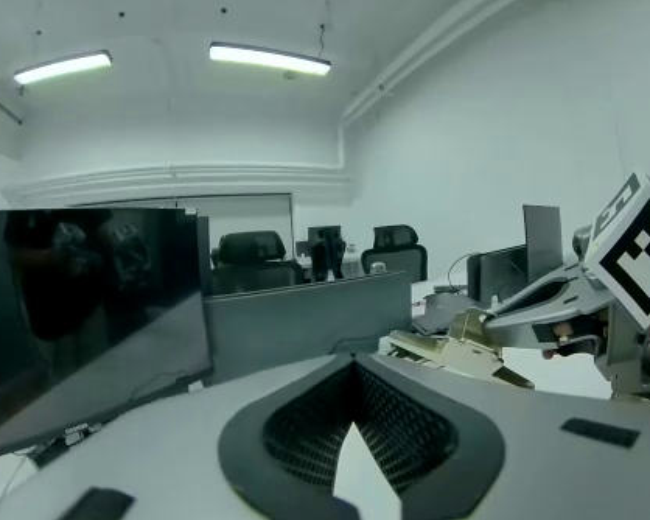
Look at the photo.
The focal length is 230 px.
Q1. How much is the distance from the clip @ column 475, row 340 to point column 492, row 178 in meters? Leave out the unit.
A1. 2.07

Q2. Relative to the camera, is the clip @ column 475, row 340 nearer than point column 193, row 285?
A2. yes

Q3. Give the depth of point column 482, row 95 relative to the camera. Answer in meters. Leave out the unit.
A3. 1.51

